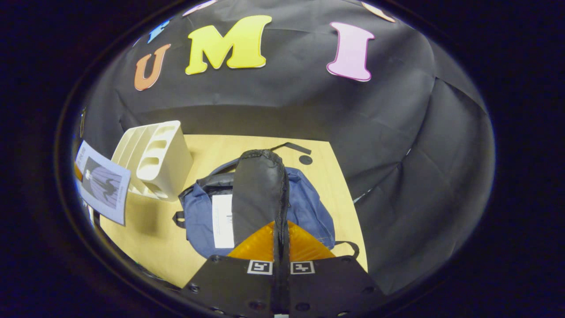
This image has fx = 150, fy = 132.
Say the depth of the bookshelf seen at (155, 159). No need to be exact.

0.33 m.

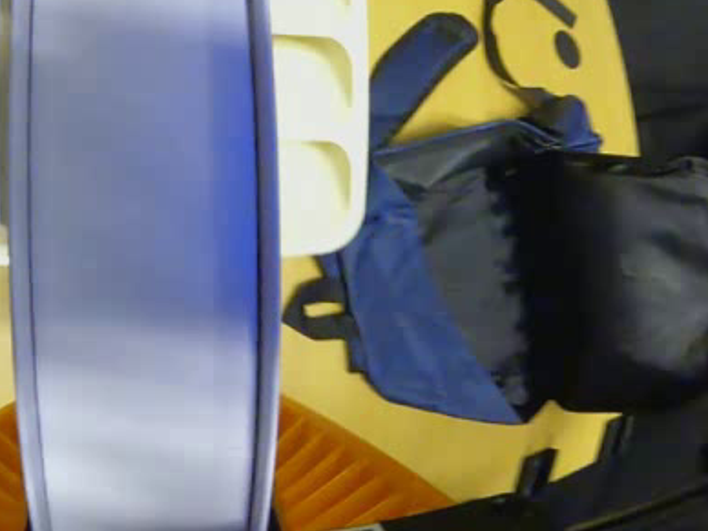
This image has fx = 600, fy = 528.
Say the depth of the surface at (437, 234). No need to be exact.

0.52 m.

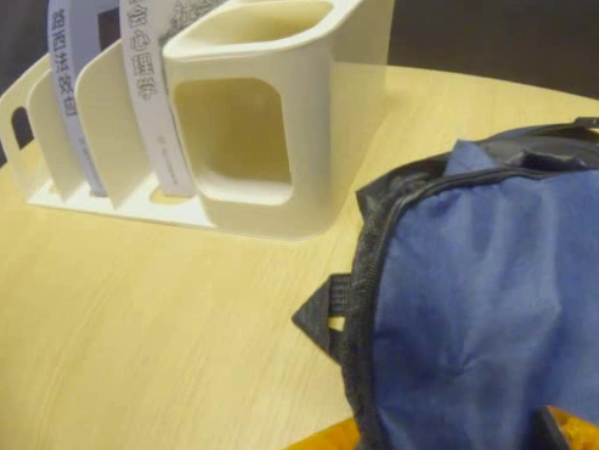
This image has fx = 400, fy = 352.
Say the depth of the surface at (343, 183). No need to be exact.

0.33 m.

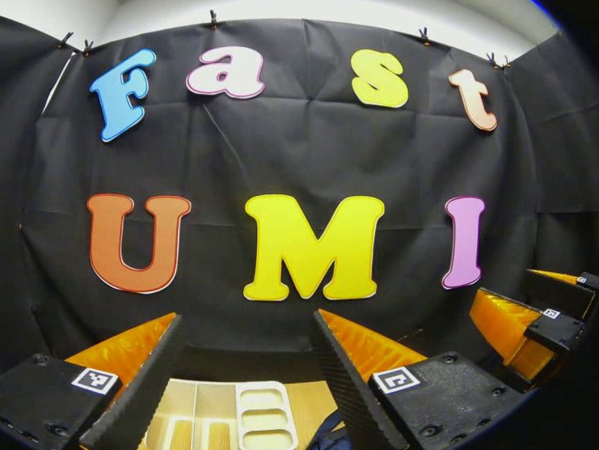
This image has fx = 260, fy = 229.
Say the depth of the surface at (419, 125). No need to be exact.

0.49 m.

